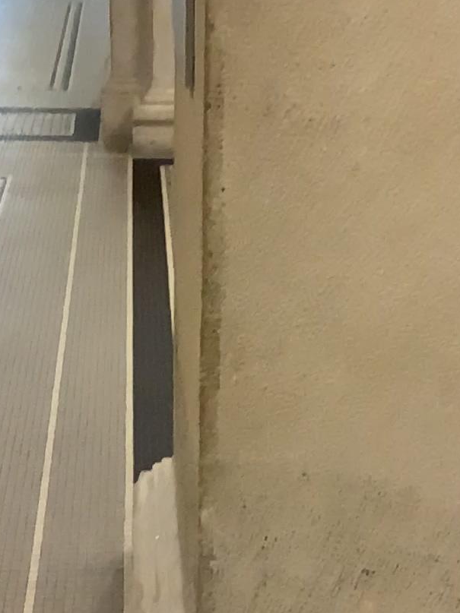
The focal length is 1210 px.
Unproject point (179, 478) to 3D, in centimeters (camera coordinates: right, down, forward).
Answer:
(-6, 22, 152)

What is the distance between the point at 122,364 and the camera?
3.41 metres

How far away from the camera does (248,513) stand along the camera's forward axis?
153cm

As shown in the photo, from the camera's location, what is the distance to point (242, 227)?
1.38 m

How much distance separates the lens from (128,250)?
4184mm

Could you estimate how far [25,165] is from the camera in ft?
15.8

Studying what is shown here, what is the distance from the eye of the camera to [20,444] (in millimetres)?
3009

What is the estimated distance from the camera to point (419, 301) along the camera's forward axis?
4.68ft

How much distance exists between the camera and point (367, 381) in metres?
1.47

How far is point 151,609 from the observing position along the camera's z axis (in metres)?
2.04
